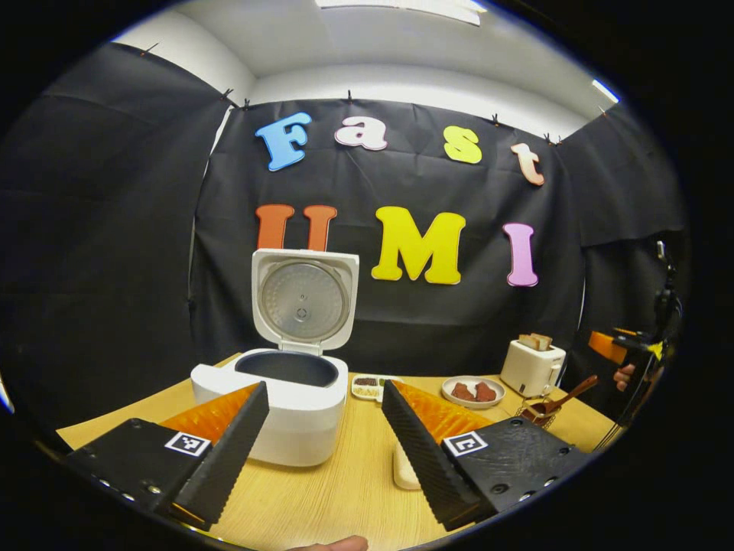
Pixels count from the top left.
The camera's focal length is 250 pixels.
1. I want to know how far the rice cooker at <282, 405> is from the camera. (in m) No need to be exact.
0.23m
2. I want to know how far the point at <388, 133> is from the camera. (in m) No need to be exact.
0.86m
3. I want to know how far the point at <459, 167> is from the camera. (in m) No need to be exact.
0.87m
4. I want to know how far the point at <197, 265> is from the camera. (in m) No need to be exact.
0.80m
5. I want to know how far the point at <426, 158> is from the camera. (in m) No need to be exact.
0.87m
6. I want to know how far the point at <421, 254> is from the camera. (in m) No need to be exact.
0.87m
